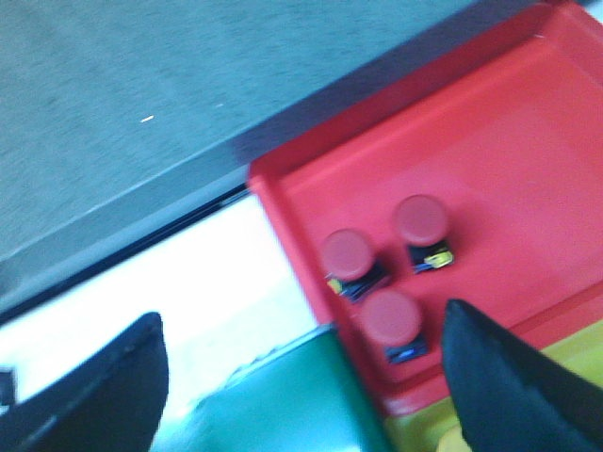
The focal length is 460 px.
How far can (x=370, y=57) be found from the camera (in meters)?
0.358

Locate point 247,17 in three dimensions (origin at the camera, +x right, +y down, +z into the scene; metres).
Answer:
(-0.046, -0.175, 0.413)

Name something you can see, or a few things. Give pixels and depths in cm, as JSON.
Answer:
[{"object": "yellow tray", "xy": [424, 428], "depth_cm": 31.4}, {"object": "red tray", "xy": [527, 142], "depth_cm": 39.2}]

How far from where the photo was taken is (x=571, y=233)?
35.5 centimetres

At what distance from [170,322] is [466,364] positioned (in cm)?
36.0

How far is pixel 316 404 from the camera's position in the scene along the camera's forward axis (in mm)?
290

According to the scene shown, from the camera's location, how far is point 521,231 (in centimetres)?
36.5

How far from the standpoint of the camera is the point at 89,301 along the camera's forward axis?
450 mm

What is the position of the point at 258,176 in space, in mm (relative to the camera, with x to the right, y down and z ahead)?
(-36, -35, 419)

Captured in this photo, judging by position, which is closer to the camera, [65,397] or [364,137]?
[65,397]

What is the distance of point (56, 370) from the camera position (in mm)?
429

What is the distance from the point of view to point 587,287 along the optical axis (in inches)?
13.29

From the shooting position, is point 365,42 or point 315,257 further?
point 315,257

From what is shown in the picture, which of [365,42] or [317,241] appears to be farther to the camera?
[317,241]

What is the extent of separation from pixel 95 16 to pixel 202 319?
12.77 inches

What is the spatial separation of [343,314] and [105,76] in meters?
0.305

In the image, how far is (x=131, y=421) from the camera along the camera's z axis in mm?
91

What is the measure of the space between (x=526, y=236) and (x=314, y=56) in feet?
0.719
